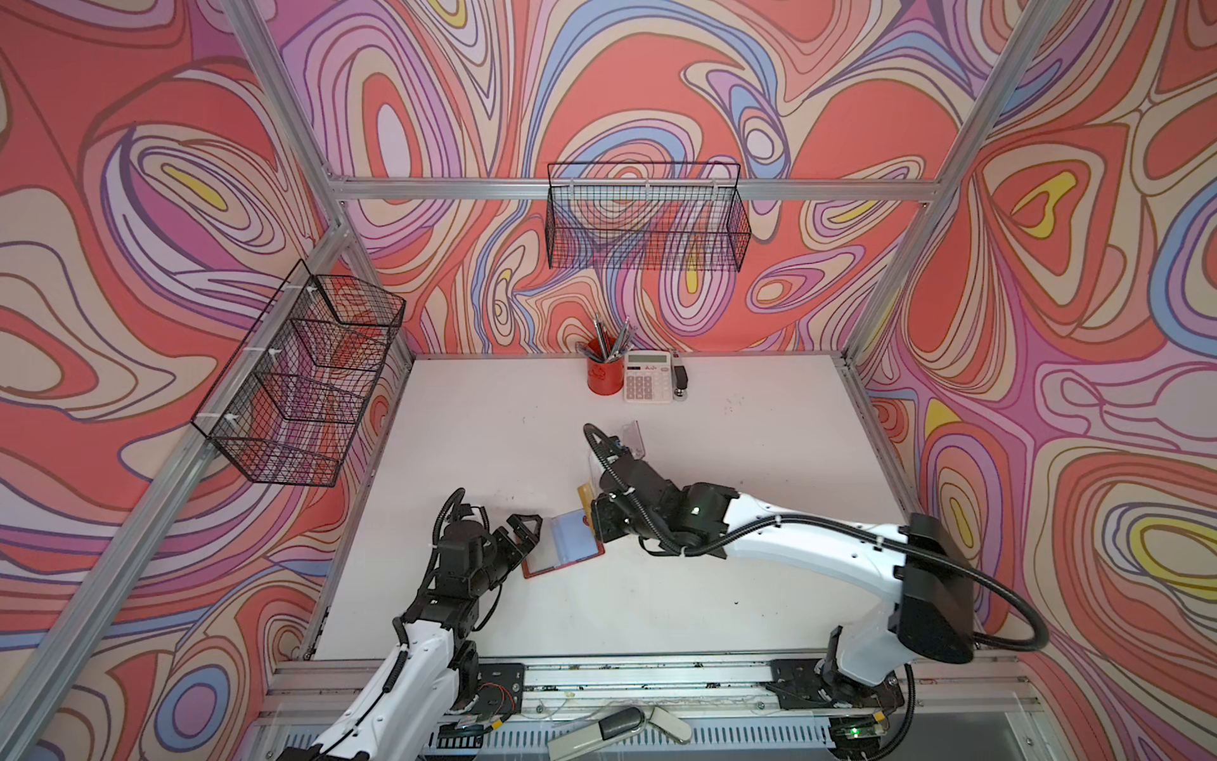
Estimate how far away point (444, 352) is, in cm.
127.6
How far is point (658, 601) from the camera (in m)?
0.846
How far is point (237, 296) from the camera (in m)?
0.709
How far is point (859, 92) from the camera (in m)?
0.824
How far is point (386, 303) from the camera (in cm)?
87.5
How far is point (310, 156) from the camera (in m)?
0.853
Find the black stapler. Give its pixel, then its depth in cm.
(681, 378), 112.9 cm
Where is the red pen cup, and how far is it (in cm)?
(603, 378), 111.0 cm
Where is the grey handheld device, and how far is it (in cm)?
(658, 717), 69.9 cm
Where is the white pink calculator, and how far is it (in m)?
(648, 375), 1.176 m
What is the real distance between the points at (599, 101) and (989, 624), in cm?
118.6
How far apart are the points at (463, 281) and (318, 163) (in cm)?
34.8
